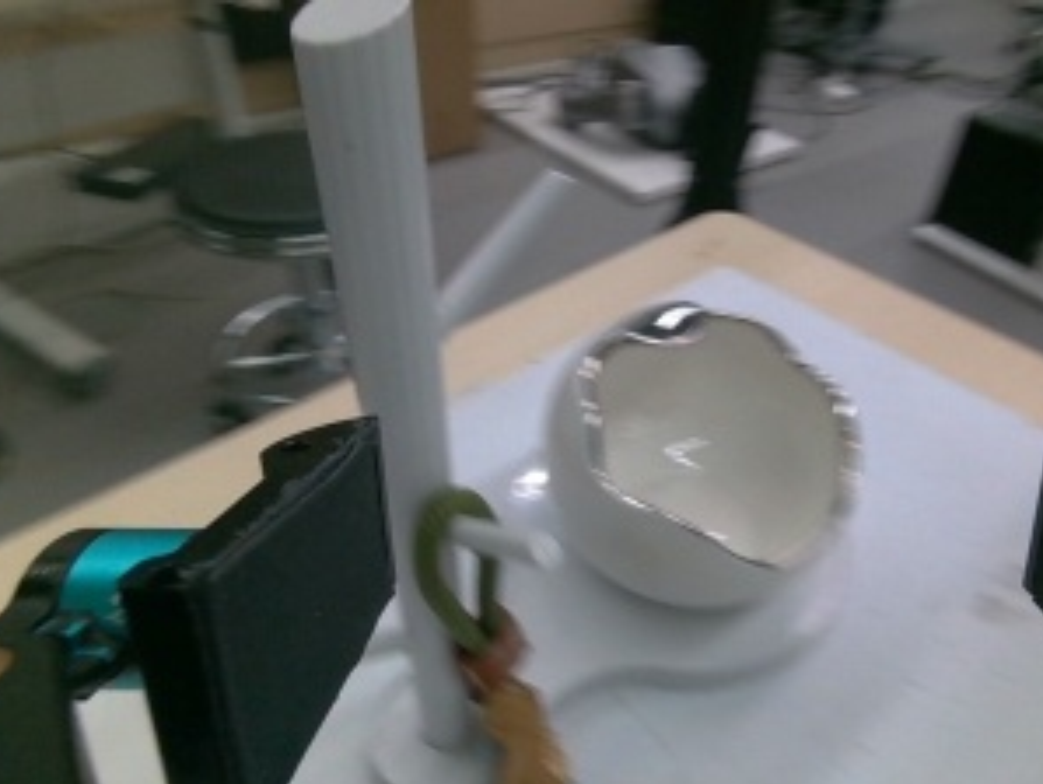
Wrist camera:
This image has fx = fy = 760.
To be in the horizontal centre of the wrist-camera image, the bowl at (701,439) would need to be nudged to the left.
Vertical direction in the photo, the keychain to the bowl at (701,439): up.
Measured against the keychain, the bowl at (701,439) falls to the right in the image.
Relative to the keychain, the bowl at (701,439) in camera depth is farther.
